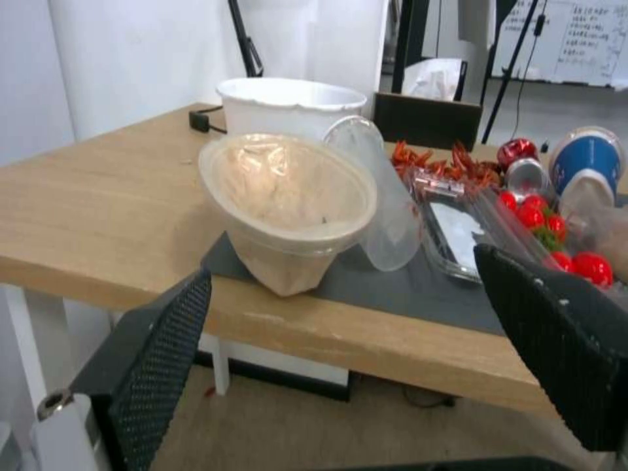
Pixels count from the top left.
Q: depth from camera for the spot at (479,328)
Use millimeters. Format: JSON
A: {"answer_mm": 241}
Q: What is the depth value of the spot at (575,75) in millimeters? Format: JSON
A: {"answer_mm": 2157}
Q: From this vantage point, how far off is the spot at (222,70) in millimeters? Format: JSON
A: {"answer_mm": 810}
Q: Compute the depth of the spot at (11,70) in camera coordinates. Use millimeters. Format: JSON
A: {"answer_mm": 709}
